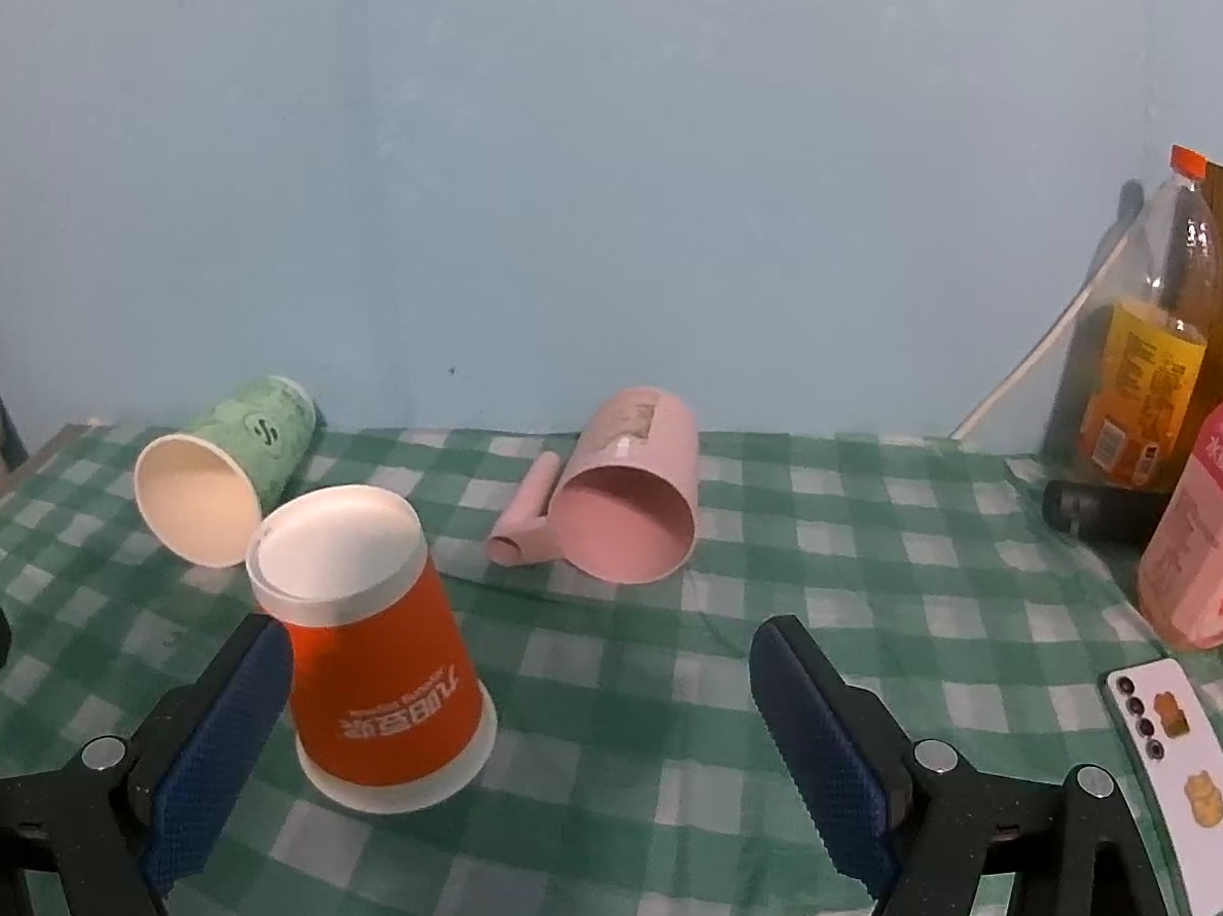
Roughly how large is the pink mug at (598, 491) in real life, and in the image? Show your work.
Real span: about 9.9 cm
Edge pixels: (586, 572), (614, 394)
Span in the image = sqrt((614 - 586)^2 + (572 - 394)^2) = 180 px
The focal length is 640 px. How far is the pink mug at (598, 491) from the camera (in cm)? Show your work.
Distance from the camera = focal length * real span / span in the image = 640 * 9.9 / 180 = 35.2 cm
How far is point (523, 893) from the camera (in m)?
0.187
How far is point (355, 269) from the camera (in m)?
0.411
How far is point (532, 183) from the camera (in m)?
0.365
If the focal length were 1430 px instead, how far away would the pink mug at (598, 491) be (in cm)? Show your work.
Distance from the camera = focal length * real span / span in the image = 1430 * 9.9 / 180 = 78.7 cm
